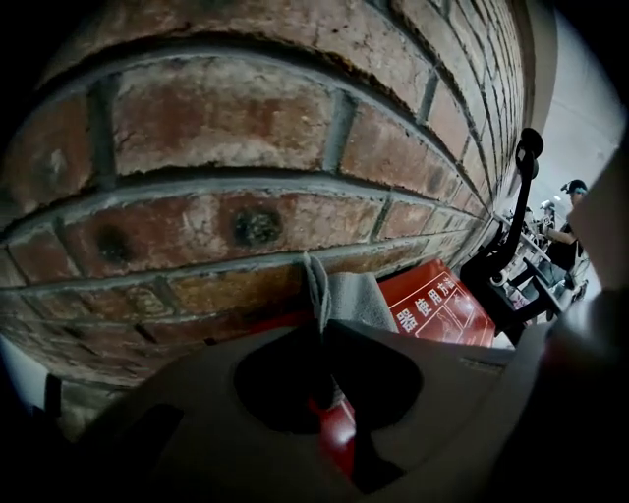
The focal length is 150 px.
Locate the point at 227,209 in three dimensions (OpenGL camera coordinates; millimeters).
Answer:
(-48, 20, -70)

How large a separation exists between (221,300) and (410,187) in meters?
0.200

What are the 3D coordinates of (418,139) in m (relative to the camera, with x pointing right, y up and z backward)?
(0.082, 0.089, -0.090)

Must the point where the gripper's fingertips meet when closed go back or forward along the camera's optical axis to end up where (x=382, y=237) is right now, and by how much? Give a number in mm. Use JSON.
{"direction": "forward", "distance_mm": 47}

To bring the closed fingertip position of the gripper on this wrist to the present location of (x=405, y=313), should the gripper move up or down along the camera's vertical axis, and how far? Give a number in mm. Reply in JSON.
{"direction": "down", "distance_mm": 20}

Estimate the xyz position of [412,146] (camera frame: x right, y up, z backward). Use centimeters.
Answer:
(7.6, 8.2, -9.3)

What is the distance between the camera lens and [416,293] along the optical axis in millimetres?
170

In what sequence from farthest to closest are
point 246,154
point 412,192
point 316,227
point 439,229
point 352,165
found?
point 439,229 → point 412,192 → point 316,227 → point 352,165 → point 246,154

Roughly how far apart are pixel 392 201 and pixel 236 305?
6.82 inches

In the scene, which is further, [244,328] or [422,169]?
[244,328]

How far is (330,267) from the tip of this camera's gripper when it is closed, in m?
0.051

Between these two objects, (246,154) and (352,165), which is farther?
(352,165)

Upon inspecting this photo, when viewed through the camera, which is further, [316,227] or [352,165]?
[316,227]

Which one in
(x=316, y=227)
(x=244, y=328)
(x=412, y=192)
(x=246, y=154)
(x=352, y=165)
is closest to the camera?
(x=246, y=154)

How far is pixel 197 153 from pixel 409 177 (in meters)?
0.153

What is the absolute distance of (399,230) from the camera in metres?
0.165

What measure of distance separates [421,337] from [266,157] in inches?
7.96

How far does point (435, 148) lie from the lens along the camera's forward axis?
10.4cm

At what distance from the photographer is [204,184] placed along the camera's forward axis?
57mm

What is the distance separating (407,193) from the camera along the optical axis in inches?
5.02

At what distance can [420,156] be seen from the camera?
0.338 feet

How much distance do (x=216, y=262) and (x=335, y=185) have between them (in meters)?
0.093

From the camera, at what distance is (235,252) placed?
89 millimetres

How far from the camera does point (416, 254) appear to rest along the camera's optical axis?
0.258 metres

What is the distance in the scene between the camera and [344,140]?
7.3 centimetres

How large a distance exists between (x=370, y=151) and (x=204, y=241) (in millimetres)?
116

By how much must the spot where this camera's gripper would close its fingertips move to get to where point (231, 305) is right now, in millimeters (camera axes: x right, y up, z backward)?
(-86, 2, -9)
